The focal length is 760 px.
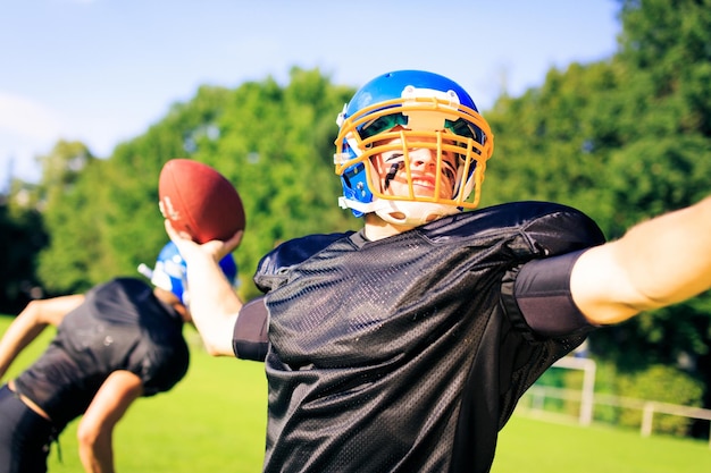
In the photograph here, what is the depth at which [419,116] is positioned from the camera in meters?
2.14

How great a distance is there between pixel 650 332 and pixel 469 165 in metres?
23.3

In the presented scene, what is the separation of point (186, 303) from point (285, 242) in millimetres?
2035

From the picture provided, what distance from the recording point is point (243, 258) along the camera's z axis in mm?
43094

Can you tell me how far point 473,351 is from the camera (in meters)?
1.79

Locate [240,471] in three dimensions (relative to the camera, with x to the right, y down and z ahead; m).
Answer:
(-1.26, 2.56, 8.25)

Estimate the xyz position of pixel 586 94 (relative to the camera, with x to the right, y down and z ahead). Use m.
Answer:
(9.09, -5.58, 29.77)

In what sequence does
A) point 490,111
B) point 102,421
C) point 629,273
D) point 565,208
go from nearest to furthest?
point 629,273
point 565,208
point 102,421
point 490,111

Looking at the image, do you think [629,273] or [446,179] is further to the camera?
[446,179]

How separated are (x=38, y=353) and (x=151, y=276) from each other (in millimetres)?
16975

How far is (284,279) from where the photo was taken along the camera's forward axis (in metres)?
2.27

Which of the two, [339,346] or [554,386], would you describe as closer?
[339,346]

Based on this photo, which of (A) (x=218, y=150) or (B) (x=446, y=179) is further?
(A) (x=218, y=150)

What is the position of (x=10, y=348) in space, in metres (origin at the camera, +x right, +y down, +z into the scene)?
(-1.97, 0.64, 4.33)

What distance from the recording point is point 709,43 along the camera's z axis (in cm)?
2394

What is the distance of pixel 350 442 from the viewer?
6.16 ft

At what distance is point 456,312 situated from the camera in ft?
5.80

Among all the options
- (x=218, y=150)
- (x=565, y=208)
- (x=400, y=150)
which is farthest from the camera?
(x=218, y=150)

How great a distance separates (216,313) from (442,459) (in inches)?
37.7

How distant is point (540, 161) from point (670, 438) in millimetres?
12231

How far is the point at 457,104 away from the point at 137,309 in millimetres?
3155

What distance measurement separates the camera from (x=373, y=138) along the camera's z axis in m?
2.13

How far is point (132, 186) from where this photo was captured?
51.0 metres
